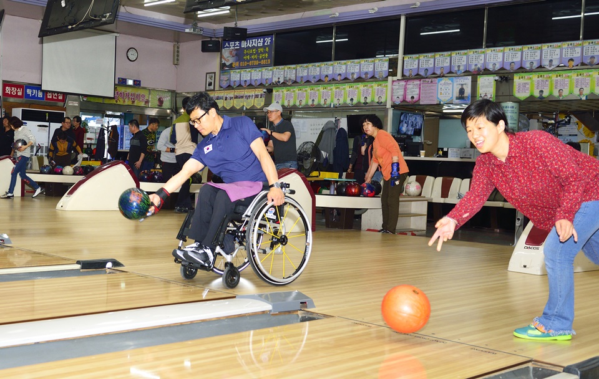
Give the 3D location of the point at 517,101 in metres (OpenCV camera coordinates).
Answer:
(3.26, -1.32, 9.84)

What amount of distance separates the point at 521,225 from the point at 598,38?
3.12 metres

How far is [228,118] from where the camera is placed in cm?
386

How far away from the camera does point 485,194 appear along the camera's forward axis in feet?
9.64

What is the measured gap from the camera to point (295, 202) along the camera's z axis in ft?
12.5

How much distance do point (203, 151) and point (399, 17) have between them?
26.9ft

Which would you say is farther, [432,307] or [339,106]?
[339,106]

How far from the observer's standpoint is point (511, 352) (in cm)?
262

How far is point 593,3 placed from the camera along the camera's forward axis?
9047mm

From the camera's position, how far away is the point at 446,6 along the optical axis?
1050 cm

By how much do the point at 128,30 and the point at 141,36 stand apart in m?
0.50

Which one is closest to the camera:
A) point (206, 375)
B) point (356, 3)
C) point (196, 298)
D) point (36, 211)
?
point (206, 375)

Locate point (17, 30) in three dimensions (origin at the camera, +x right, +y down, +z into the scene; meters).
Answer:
(-5.40, -3.04, 12.60)

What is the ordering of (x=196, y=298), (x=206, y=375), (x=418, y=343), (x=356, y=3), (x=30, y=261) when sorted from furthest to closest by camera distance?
(x=356, y=3) > (x=30, y=261) > (x=196, y=298) > (x=418, y=343) > (x=206, y=375)

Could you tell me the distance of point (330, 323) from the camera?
2994mm

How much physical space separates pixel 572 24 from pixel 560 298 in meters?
7.58

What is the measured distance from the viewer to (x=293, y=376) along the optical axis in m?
2.19

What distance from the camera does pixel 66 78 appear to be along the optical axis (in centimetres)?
1320

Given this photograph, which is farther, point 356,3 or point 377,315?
point 356,3

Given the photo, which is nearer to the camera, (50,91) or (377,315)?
(377,315)

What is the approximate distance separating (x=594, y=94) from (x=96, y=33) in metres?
9.62

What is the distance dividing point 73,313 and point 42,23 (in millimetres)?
9295

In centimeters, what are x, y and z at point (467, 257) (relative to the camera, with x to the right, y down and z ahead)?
(151, 61, 591)
